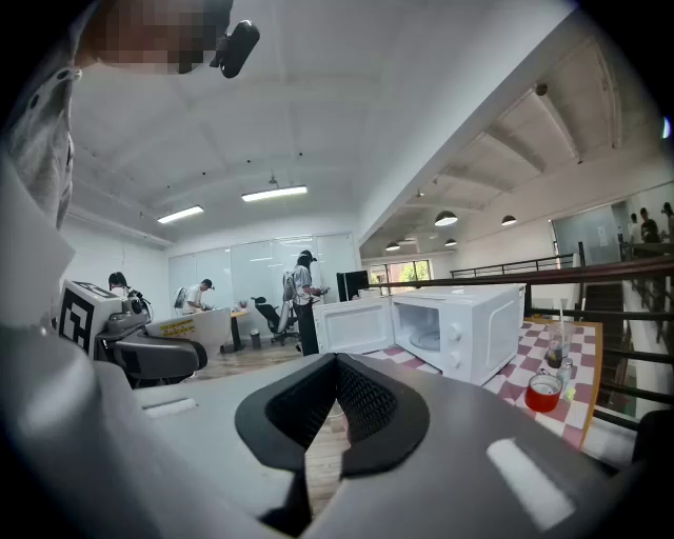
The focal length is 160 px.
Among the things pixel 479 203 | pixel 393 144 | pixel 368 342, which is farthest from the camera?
pixel 479 203

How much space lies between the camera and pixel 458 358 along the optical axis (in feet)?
1.01

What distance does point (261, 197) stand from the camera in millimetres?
2602

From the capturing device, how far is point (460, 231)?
474.8cm

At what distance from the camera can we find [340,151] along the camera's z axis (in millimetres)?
2695

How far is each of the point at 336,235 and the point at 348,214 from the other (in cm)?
62.1

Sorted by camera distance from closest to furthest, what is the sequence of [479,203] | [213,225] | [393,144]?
[393,144]
[213,225]
[479,203]

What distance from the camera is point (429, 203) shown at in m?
4.21

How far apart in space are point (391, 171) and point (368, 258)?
3.58 m

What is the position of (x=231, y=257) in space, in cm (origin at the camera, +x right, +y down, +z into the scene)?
(-264.2, -38.3, 351.5)

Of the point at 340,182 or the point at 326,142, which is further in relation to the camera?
the point at 340,182

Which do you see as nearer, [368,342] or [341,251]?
[368,342]

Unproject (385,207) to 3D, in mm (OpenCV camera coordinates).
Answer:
(740, -1000, 2297)

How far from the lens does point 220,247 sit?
3.48 m

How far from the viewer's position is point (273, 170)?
9.372ft

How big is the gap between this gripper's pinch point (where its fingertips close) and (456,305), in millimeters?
366

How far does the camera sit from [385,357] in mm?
608

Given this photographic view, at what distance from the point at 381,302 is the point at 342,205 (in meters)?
3.63

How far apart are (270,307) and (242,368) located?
3.736ft

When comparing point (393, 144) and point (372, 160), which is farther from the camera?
point (372, 160)

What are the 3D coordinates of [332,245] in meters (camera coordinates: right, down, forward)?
(-0.136, -0.656, 3.829)

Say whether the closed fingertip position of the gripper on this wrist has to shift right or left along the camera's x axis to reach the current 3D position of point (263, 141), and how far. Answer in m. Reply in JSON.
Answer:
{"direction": "left", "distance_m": 1.282}

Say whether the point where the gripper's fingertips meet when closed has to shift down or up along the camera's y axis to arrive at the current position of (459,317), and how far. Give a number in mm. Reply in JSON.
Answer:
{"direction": "down", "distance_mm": 52}

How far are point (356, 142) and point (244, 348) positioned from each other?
181.34 inches

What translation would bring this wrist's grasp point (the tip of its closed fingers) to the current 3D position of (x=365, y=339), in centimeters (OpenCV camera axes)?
(13.4, 25.0, 58.0)

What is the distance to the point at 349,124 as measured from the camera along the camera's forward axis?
2112 millimetres

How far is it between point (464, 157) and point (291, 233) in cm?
446.8
